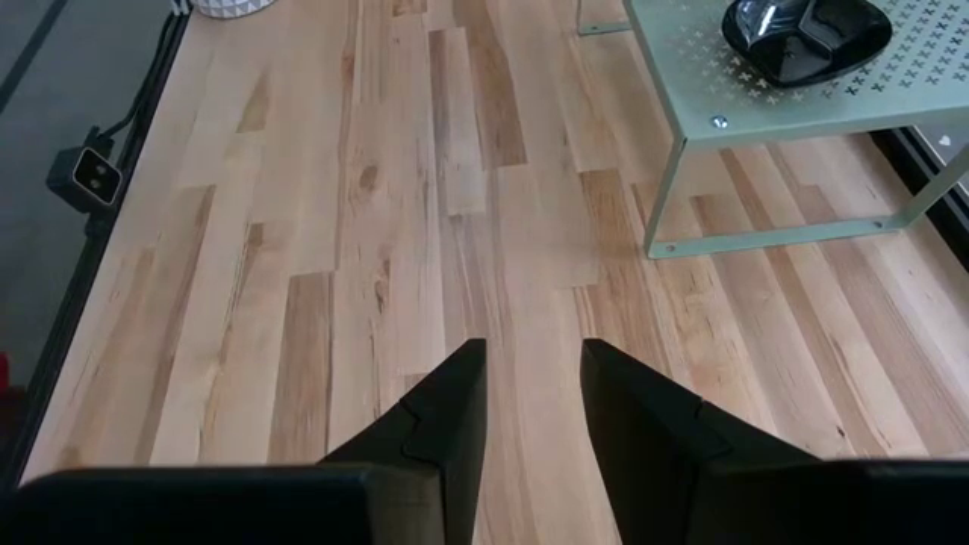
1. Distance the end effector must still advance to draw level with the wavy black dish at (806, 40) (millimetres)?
around 224 millimetres
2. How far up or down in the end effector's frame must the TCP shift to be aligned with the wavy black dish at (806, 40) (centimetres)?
8.3 centimetres up
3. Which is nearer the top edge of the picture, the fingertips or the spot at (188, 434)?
the fingertips
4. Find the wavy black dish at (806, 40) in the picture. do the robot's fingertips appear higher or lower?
lower
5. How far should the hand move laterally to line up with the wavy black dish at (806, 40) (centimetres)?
17.4 centimetres right
